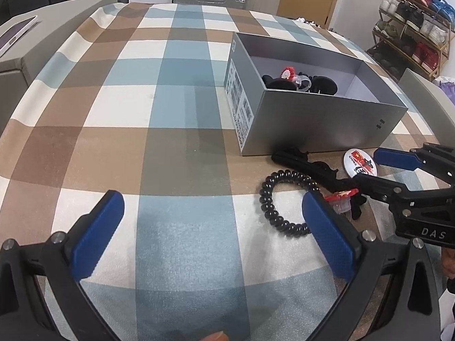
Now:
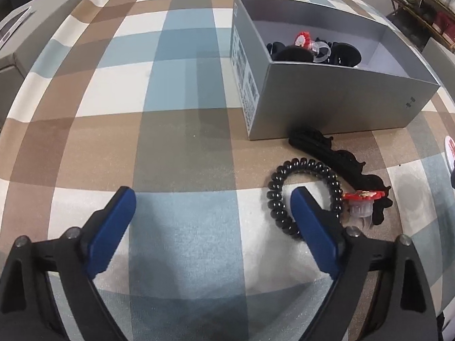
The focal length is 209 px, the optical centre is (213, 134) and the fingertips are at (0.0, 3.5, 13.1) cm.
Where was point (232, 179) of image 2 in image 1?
[228, 187]
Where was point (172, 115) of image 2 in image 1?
[174, 132]
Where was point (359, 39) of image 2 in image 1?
[337, 73]
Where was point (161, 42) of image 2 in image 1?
[162, 68]
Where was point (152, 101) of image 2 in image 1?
[156, 119]
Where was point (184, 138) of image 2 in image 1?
[185, 153]
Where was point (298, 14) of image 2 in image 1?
[285, 52]
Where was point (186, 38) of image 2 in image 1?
[185, 67]
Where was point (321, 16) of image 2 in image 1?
[304, 54]
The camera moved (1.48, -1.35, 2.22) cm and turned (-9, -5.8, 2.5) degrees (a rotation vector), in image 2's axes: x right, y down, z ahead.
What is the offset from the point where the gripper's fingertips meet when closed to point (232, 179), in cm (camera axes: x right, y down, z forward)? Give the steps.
Match in image 1: (228, 187)
Lens distortion: small
Corrected for the turn = (228, 187) rotated by (9, 5.8, -2.5) degrees = (250, 152)
Parallax in y = 152 − 179 = -27 px
Pixels from centre = 152 − 134 = 18 px
Depth = (focal length × move down − pixels from centre × move ahead) ÷ parallax = (209 × (-1.35) − 18 × 2.22) ÷ (-27) = (-282.15 − 39.96) ÷ (-27) = -322.11 ÷ (-27) = 11.9 cm
Right of the camera ≈ 1.2 cm
Down from the camera ≈ 2.7 cm
Offset = (right, down, depth) − fingertips = (1.2, 2.7, 11.9) − (0.0, 3.5, 13.1) = (1.2, -0.8, -1.2) cm
Would closing now pinch that exact spot? maybe
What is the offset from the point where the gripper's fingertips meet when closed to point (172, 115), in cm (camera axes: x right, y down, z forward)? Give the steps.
Match in image 1: (174, 132)
Lens distortion: small
Corrected for the turn = (174, 132) rotated by (9, 5.8, -2.5) degrees = (194, 100)
Parallax in x = 194 − 172 = 22 px
Pixels from centre = 194 − 213 = -19 px
Depth = (focal length × move right − pixels from centre × move ahead) ÷ parallax = (209 × 1.48 − (-19) × 2.22) ÷ 22 = (309.32 − (-42.18)) ÷ 22 = 351.5 ÷ 22 = 16.0 cm
Right of the camera = (x − centre x) × depth ÷ focal length = (172 − 213) × 16.0 ÷ 209 = -3.1 cm
Down from the camera = (y − centre y) × depth ÷ focal length = (115 − 134) × 16.0 ÷ 209 = -1.5 cm
Offset = (right, down, depth) − fingertips = (-3.1, -1.5, 16.0) − (0.0, 3.5, 13.1) = (-3.1, -5.0, 2.9) cm
Would closing now pinch that exact spot? no
